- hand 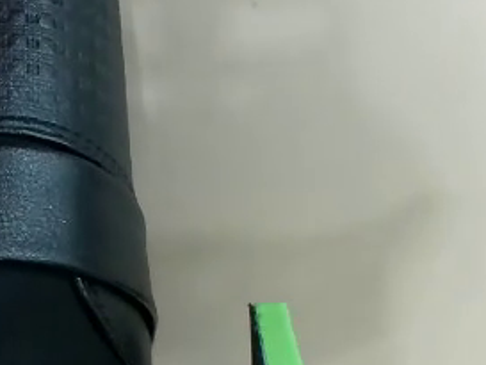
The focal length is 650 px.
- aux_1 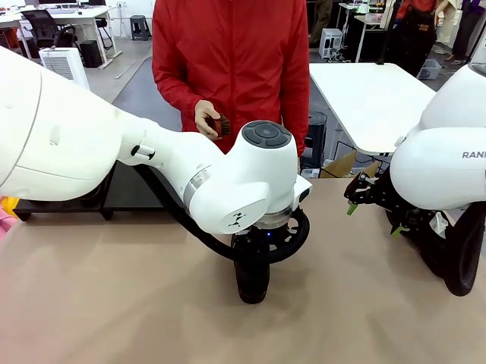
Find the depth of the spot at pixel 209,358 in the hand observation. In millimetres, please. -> 214 mm
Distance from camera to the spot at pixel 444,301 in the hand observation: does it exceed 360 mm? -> no
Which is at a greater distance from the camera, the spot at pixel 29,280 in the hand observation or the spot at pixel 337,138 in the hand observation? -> the spot at pixel 337,138 in the hand observation
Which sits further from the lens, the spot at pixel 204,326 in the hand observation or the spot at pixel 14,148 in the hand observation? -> the spot at pixel 204,326 in the hand observation
